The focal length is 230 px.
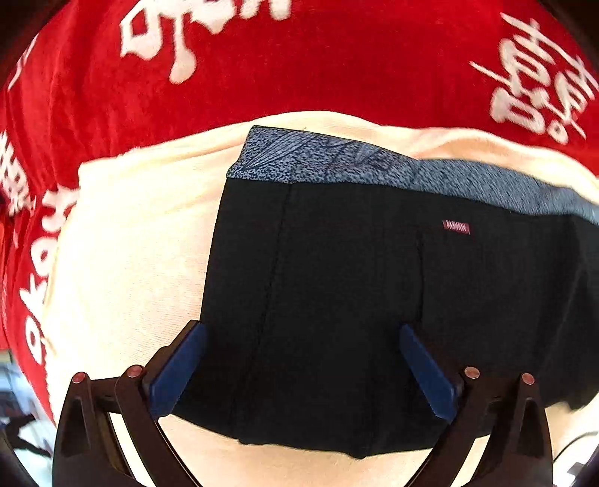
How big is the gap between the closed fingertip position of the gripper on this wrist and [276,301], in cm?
2.7

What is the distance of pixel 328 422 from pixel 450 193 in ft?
0.503

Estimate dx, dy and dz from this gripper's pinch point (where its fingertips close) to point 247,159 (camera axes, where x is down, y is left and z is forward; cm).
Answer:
(-9.5, 3.4, 0.2)

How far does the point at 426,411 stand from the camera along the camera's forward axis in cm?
8.7

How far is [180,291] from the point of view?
11.8 centimetres

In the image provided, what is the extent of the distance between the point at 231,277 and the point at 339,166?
0.089m

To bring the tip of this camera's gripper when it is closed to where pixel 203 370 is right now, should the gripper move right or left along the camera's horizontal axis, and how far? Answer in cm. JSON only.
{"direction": "left", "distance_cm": 4.9}

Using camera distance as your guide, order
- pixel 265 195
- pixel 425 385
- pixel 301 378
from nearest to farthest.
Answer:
pixel 425 385
pixel 301 378
pixel 265 195

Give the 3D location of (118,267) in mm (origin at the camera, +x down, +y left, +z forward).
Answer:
(9, 129, 125)

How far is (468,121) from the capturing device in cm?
12.4

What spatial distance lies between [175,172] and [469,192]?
0.689 ft

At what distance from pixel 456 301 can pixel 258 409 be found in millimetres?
119

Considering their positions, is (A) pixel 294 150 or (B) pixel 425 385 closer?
(B) pixel 425 385

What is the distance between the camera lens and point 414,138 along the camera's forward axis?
5.47 inches

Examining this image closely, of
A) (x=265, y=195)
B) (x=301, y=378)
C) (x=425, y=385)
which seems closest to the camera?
(x=425, y=385)

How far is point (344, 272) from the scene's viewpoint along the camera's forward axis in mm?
113

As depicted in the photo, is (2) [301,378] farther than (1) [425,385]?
Yes

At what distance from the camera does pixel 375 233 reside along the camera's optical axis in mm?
120

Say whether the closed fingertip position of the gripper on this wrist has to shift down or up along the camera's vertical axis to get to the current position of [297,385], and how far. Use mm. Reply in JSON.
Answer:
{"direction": "down", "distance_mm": 26}

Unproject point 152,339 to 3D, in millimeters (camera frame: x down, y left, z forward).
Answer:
(50, 88, 109)

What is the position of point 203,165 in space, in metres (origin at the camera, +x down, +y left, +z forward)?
(-0.063, 0.069, 0.142)

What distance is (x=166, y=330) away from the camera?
11.1 cm

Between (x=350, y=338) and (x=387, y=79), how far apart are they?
0.160 m

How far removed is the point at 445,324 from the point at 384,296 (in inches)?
1.57

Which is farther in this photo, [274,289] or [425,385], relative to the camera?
[274,289]

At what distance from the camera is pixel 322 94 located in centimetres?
12.8

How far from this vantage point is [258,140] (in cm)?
13.5
